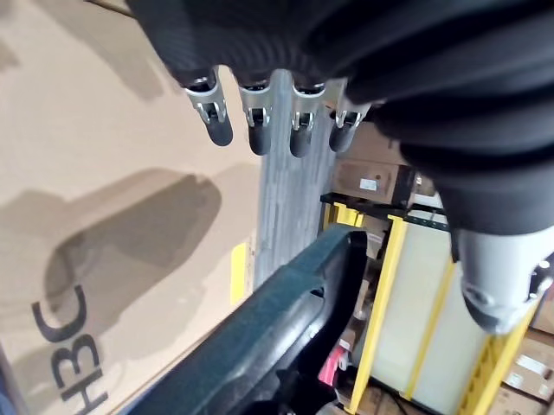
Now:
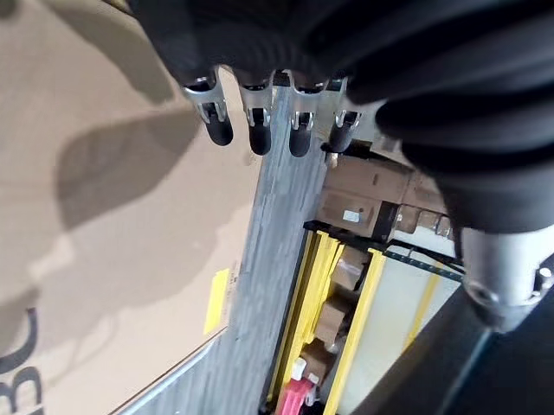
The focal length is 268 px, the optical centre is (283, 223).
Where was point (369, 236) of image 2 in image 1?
[388, 203]
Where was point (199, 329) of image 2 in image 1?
[225, 300]
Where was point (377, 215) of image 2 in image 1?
[395, 181]
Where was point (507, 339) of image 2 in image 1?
moved
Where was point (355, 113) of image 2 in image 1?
on the gripper
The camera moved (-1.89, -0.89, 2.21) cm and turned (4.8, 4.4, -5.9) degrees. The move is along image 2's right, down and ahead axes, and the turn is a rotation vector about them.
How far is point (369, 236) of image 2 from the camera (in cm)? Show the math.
Match in image 1: (388, 203)
Lens distortion: small
Without the rotation = (388, 203) rotated by (-4.8, -4.4, 5.9) degrees = (365, 235)
Parallax in x = 365 − 369 = -4 px, too small to triangulate
Depth ≈ 176.1 cm
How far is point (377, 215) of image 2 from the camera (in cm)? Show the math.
Match in image 1: (395, 181)
Lens distortion: small
Without the rotation = (395, 181) rotated by (-4.8, -4.4, 5.9) degrees = (373, 215)
Parallax in x = 373 − 377 = -4 px, too small to triangulate
Depth ≈ 172.3 cm
